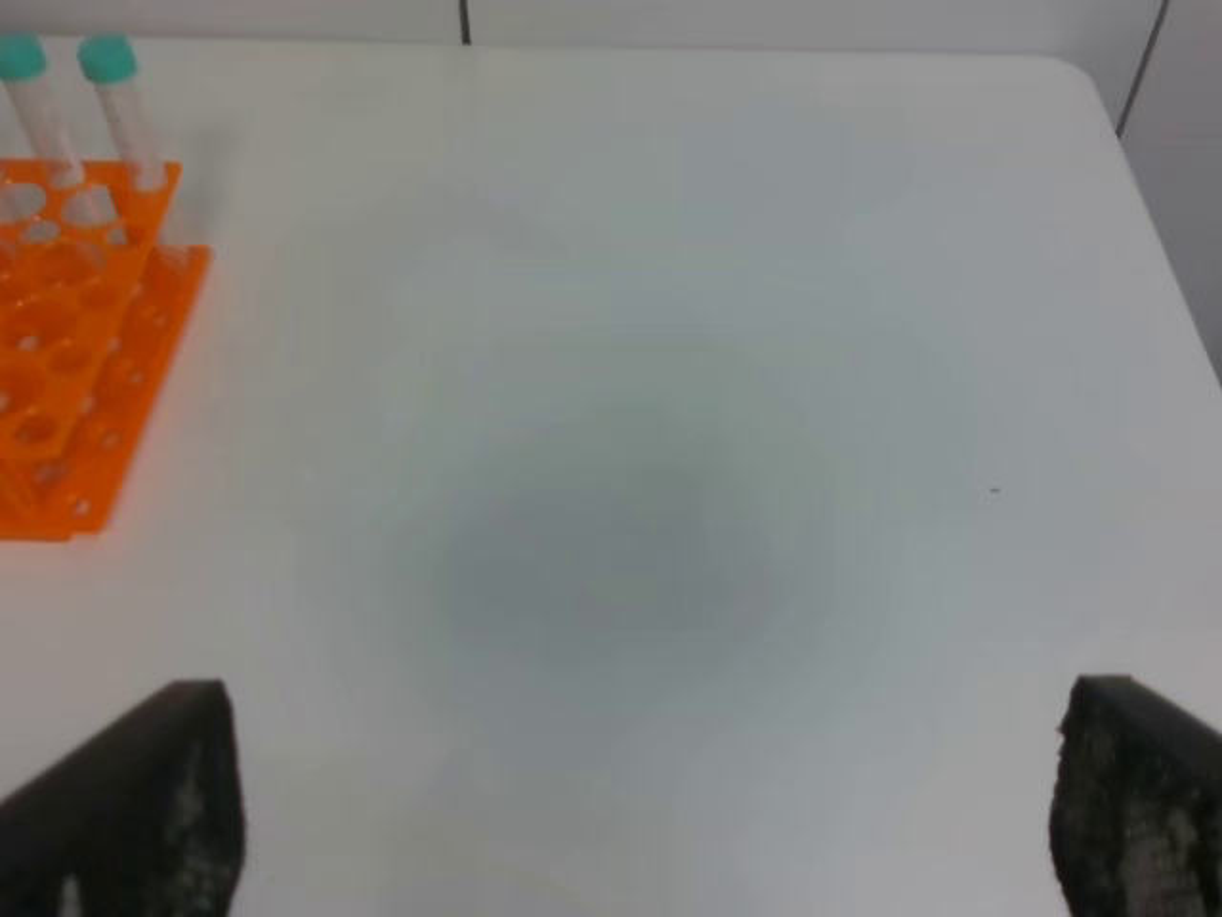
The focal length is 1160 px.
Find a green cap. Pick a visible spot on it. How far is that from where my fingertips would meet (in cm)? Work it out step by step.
Where the fingertips would meet: pixel (638, 749), depth ≈ 12.0 cm
Green cap: pixel (107, 58), depth ≈ 45.2 cm
Ahead = object depth − fingertip depth = 45.2 − 12.0 = 33.2 cm
Right of the fingertips ≈ -19.7 cm
Down from the fingertips ≈ -18.4 cm
Straight-line distance = √(ahead² + right² + down²) = √(33.2² + (-19.7)² + (-18.4)²) = 42.8 cm
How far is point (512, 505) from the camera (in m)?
0.43
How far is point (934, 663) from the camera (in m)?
0.39
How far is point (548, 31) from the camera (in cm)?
65.7
